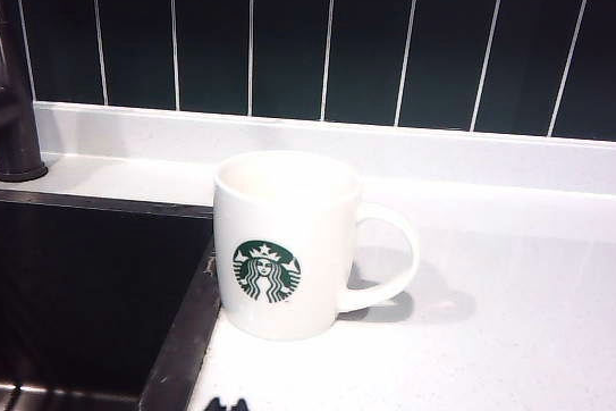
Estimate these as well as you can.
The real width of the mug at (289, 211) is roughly 11.5 cm.
